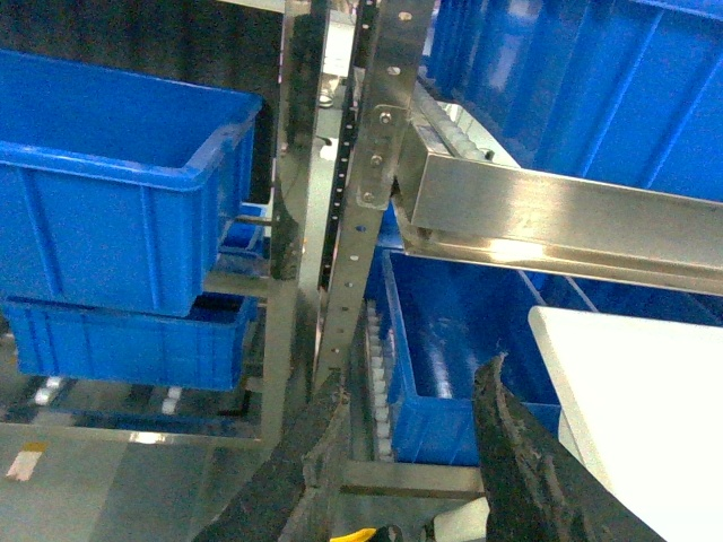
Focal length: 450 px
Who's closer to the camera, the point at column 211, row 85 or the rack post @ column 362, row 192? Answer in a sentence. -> Out of the point at column 211, row 85 and the rack post @ column 362, row 192, closest to the camera is the rack post @ column 362, row 192.
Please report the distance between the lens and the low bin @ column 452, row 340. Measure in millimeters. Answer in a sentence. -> In camera coordinates, the low bin @ column 452, row 340 has a depth of 1080mm.
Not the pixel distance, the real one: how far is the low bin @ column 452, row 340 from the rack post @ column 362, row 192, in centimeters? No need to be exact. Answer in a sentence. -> The direct distance between the low bin @ column 452, row 340 and the rack post @ column 362, row 192 works out to 63cm.
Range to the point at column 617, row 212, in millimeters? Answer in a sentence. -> Seen from the camera, the point at column 617, row 212 lies at a depth of 407mm.
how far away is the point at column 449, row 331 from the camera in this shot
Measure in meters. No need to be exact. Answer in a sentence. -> From the lens, the point at column 449, row 331 is about 1.10m away.
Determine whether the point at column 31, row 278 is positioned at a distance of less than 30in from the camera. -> Yes.
